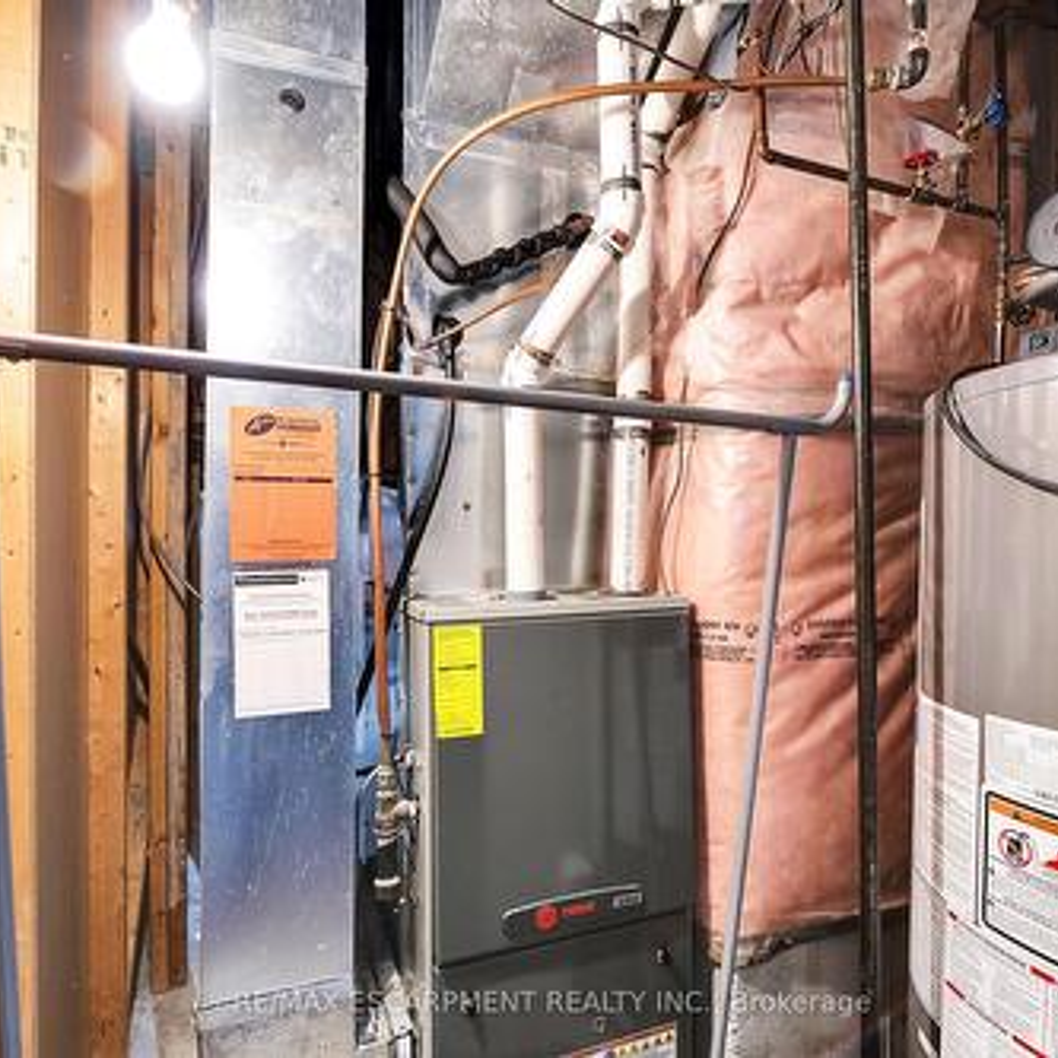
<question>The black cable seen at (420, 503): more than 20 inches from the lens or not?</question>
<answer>Yep</answer>
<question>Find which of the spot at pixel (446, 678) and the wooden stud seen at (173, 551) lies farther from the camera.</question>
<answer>The wooden stud seen at (173, 551)</answer>
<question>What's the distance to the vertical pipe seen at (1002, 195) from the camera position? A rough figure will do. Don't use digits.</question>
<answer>Thirty-five inches</answer>
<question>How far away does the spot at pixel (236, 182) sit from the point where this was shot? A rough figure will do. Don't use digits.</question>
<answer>Thirty-one inches</answer>
